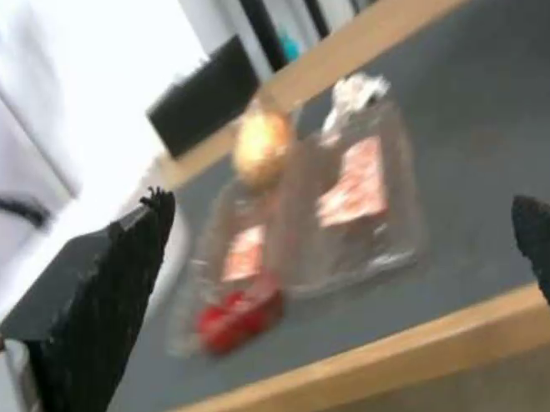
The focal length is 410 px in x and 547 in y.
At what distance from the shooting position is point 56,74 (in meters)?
1.04

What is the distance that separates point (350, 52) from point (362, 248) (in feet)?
1.36

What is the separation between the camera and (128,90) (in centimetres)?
102.3

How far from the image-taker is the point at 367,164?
0.36m

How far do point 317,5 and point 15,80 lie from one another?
3.540 feet

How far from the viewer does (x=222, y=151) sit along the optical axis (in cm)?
76.0

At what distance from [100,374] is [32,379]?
0.02m

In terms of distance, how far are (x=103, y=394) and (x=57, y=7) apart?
1.05m

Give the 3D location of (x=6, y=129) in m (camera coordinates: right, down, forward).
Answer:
(-0.702, -0.151, 1.129)

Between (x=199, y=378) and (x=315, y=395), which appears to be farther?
(x=199, y=378)

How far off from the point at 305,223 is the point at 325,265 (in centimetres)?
6.3

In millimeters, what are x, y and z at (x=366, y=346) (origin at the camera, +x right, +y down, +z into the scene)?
(58, 66, 249)

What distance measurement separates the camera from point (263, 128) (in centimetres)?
49.9

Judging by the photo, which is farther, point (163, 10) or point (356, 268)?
point (163, 10)

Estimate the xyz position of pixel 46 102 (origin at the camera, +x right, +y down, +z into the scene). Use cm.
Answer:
(-58.0, -20.0, 108.9)

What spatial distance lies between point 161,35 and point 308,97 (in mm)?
459

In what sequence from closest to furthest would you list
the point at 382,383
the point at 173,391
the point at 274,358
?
the point at 382,383 → the point at 274,358 → the point at 173,391

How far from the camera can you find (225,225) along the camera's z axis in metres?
0.46

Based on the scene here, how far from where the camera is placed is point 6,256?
4.293ft

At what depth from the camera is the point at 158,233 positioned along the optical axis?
0.12 meters

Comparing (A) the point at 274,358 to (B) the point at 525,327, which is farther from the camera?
(A) the point at 274,358

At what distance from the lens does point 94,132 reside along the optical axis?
1096 millimetres

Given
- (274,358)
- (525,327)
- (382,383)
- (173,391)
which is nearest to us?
(525,327)
